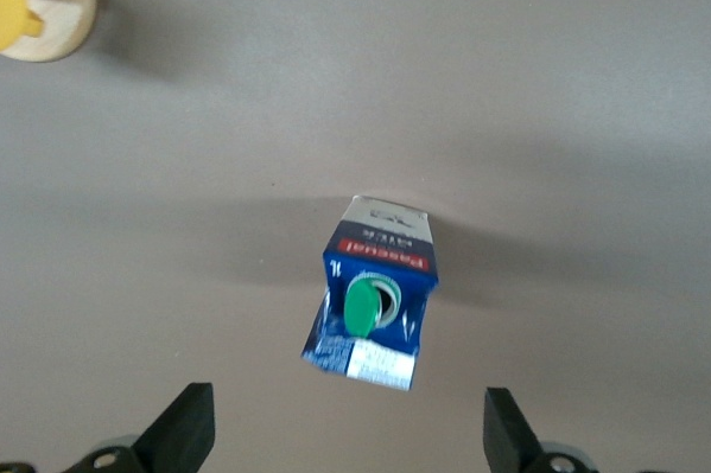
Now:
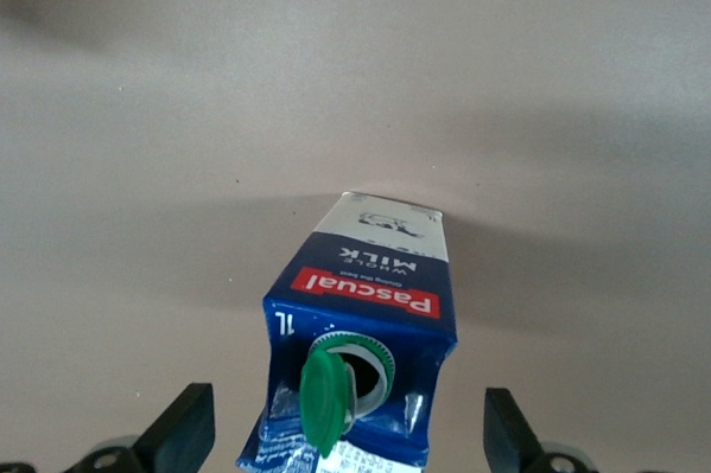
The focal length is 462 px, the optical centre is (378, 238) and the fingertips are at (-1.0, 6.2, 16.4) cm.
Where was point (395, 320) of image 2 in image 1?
[402, 270]
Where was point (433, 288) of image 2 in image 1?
[424, 254]
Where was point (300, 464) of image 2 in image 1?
[340, 356]
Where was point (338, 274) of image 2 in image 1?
[364, 243]
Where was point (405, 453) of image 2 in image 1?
[405, 349]
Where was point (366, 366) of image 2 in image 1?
[384, 293]
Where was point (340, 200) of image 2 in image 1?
[353, 201]
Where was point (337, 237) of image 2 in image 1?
[358, 224]
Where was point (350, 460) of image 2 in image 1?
[372, 354]
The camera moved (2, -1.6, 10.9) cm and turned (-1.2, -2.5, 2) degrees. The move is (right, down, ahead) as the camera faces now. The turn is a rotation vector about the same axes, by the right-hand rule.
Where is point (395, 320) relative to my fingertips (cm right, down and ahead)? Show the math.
In image 1: (402, 270)
Lens distortion: small
Corrected for the turn = (402, 270) rotated by (1.2, 2.5, -2) degrees = (423, 259)
Shift in y = 259 - 320 = -61 px
Pixels from centre = 259 - 238 = 21 px
Depth = (focal length * move down - pixels from centre * move ahead) / shift = (462 * (-1.6) - 21 * 10.9) / (-61) = (-739.2 - 228.9) / (-61) = -968.1 / (-61) = 15.9 cm
Right of the camera = (x - centre x) * depth / focal length = (395 - 378) * 15.9 / 462 = 0.6 cm
Down from the camera = (y - centre y) * depth / focal length = (320 - 238) * 15.9 / 462 = 2.8 cm
Offset = (right, down, depth) - fingertips = (0.6, 2.8, 15.9) - (-1.0, 6.2, 16.4) = (1.6, -3.4, -0.5) cm
Between the fingers? no
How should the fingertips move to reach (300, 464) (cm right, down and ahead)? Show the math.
In image 1: (340, 356)
Lens distortion: small
Corrected for the turn = (340, 356) rotated by (1.2, 2.5, -2) degrees = (364, 346)
Shift in y = 346 - 464 = -118 px
Pixels from centre = 346 - 238 = 108 px
Depth = (focal length * move down - pixels from centre * move ahead) / shift = (462 * (-1.6) - 108 * 10.9) / (-118) = (-739.2 - 1177.2) / (-118) = -1916.4 / (-118) = 16.2 cm
Right of the camera = (x - centre x) * depth / focal length = (300 - 378) * 16.2 / 462 = -2.7 cm
Down from the camera = (y - centre y) * depth / focal length = (464 - 238) * 16.2 / 462 = 7.9 cm
Offset = (right, down, depth) - fingertips = (-2.7, 7.9, 16.2) - (-1.0, 6.2, 16.4) = (-1.7, 1.7, -0.2) cm
Between the fingers? maybe
